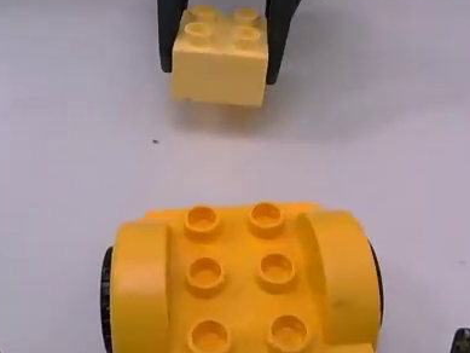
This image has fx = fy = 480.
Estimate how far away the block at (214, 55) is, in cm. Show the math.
True size ≈ 3.2 cm
Edge pixels: (173, 52), (267, 59)
Size in the image = sqrt((267 - 173)^2 + (59 - 52)^2) = 94 px
Depth = focal length * true size / size in the image = 480 * 3.2 / 94 = 16.3 cm
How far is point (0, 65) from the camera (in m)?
0.221
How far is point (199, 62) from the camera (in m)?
0.161
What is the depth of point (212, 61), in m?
0.161
